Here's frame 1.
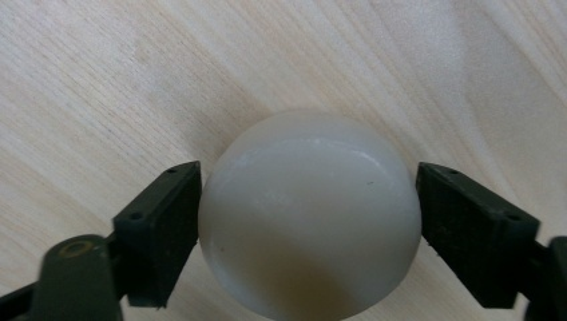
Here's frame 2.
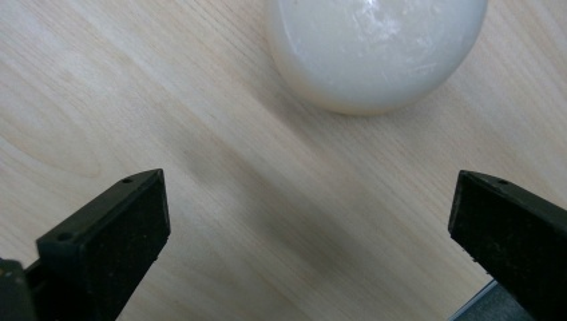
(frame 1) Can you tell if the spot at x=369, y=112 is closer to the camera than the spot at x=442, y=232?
no
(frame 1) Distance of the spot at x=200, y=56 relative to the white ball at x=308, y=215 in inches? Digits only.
2.5
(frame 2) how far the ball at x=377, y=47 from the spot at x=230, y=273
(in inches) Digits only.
4.4
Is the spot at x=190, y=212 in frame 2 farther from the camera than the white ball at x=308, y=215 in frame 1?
yes
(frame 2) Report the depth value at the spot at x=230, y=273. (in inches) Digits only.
5.3
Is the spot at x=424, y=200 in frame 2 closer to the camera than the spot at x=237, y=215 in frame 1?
no
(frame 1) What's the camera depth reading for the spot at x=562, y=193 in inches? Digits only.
4.6
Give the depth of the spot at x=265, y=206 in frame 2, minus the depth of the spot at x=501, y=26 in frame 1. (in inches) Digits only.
1.3
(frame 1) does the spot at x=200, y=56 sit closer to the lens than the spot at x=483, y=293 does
no
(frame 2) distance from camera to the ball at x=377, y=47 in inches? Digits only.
3.2
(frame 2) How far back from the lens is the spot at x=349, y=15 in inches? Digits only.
3.1
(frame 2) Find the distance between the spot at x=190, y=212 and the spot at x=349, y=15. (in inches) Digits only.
3.9
